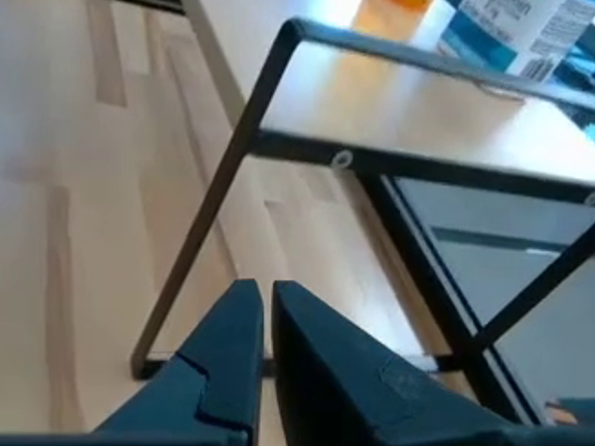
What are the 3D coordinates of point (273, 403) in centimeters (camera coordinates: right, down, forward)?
(-1.2, 8.8, 29.1)

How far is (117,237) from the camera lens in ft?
1.059

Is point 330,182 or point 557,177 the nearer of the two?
point 557,177

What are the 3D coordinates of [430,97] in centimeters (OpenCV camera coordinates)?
(5.5, -5.3, 25.9)

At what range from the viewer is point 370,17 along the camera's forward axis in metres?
0.309

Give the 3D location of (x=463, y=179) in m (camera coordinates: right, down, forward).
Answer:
(0.061, -0.016, 0.231)

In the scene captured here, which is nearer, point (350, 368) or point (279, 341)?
point (350, 368)

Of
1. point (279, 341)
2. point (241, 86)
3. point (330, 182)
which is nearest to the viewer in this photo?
point (279, 341)

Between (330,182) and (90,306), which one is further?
(330,182)

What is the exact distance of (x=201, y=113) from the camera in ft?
1.478

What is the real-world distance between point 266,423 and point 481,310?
0.172 meters

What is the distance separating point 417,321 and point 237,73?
0.766 ft

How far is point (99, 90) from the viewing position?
41.6 cm

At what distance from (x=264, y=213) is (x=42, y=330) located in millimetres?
173

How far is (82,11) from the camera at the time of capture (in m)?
0.491

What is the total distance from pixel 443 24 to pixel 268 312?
0.633 feet

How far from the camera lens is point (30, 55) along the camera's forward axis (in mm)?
411

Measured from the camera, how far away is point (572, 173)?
0.259 meters

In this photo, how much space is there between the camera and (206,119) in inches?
17.71

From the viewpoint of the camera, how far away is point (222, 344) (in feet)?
0.255

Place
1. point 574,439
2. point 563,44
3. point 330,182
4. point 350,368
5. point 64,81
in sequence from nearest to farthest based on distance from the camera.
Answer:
point 574,439 < point 350,368 < point 563,44 < point 64,81 < point 330,182

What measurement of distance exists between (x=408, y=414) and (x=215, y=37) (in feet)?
0.600

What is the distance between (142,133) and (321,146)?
0.239 meters
